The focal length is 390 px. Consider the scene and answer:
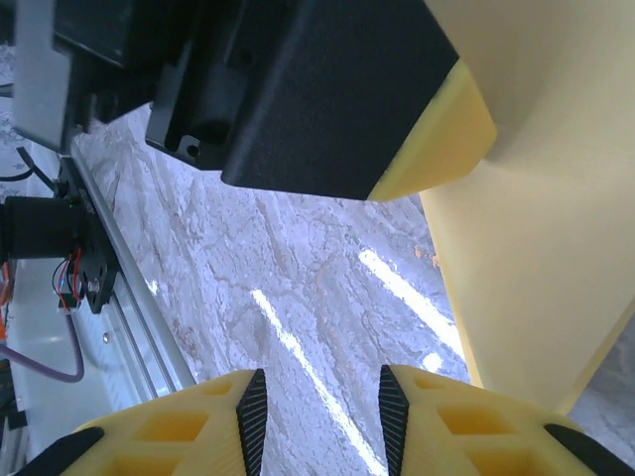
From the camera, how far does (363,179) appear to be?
0.297 ft

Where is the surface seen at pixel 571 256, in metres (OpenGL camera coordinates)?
(0.069, -0.005, -0.104)

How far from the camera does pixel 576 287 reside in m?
0.103

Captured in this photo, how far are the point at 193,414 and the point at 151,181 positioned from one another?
0.857 feet

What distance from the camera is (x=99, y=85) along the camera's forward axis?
0.074 m

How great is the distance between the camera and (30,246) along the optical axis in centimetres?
36.4

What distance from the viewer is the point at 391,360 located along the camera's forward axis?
0.477ft

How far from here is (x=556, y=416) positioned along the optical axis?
0.064 m

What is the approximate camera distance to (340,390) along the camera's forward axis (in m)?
0.163

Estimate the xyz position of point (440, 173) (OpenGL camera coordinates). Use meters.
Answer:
(0.031, 0.017, -0.100)

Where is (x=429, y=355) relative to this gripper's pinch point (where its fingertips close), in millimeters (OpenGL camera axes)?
(37, -5, -41)

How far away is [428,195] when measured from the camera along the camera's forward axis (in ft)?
0.439

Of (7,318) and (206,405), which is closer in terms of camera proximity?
(206,405)

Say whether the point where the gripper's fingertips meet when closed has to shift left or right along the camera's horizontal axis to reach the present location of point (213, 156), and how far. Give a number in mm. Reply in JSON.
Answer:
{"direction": "left", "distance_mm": 27}

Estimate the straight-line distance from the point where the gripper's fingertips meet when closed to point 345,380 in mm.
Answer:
73

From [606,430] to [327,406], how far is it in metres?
0.102

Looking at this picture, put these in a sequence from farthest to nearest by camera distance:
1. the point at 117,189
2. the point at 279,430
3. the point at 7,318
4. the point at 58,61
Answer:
the point at 7,318, the point at 117,189, the point at 279,430, the point at 58,61

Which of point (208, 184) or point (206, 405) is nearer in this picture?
point (206, 405)

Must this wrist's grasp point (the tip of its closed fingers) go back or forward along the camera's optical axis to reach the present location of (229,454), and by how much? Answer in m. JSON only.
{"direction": "back", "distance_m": 0.031}

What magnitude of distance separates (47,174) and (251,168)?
0.562m

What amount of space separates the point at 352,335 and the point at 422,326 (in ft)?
0.107

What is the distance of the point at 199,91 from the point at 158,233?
221mm

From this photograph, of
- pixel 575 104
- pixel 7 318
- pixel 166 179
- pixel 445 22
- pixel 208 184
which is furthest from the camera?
pixel 7 318

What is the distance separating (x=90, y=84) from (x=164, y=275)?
229 mm

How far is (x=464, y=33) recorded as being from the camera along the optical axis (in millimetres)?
124

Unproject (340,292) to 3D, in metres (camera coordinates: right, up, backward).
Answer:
(0.009, -0.022, -0.163)

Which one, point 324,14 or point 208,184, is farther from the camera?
point 208,184
